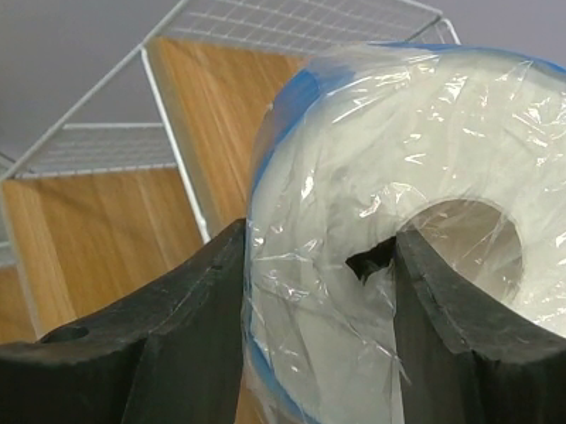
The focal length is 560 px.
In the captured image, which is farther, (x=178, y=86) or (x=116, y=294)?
(x=116, y=294)

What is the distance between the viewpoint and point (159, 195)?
446 millimetres

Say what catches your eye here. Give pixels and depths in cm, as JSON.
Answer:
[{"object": "blue-wrapped paper towel roll", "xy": [515, 168], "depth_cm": 13.5}]

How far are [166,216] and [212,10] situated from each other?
215 mm

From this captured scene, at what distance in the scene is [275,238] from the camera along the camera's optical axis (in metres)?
0.133

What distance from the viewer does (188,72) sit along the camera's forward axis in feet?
0.890

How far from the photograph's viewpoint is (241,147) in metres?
0.276

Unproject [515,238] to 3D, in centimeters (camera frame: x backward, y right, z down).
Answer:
(-14.0, 6.0, 0.7)

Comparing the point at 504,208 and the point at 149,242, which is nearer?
the point at 504,208

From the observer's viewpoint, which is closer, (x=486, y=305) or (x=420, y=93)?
(x=486, y=305)

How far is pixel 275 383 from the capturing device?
5.27 inches

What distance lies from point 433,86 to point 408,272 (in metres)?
0.053

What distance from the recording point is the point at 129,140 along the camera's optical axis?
0.388 metres

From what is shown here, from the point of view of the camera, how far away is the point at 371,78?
0.439 feet

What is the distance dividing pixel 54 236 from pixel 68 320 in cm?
5.5

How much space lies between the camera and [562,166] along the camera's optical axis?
0.446ft

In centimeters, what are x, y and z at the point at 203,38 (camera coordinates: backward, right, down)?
(-28.2, -4.0, -8.8)

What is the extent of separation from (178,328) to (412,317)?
3.5 centimetres
